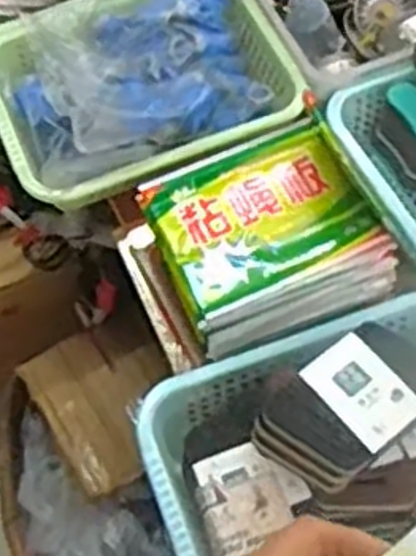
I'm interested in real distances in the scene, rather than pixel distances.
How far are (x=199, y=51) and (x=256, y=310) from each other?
30.4 centimetres

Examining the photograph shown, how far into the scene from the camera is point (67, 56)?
0.987m

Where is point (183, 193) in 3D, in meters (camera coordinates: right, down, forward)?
(-0.023, -0.079, 0.885)

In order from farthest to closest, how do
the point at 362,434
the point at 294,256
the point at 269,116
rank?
the point at 269,116 > the point at 294,256 > the point at 362,434

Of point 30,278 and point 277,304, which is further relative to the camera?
point 30,278

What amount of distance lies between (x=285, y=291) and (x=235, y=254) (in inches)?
2.10

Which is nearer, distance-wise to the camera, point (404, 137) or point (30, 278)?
point (404, 137)

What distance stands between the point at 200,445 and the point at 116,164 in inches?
11.10

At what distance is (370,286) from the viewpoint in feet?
2.904

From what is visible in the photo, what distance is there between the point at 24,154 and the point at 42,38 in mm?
141

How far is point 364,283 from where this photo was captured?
881 mm

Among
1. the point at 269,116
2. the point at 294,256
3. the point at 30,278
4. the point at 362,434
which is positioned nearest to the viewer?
the point at 362,434

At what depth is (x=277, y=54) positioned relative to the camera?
3.256ft

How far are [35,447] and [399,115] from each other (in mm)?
524

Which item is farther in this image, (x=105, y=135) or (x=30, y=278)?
(x=30, y=278)

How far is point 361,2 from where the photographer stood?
1049 millimetres

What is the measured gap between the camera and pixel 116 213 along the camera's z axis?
107.5 cm

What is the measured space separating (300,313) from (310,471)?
0.495 ft

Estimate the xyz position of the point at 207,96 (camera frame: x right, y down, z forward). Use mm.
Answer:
(0, -181, 941)

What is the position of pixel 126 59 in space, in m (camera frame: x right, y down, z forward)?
(-0.086, -0.230, 0.990)

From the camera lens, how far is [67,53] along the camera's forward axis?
98.8cm

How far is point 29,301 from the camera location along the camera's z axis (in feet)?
4.260

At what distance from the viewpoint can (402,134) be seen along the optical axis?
0.967 meters
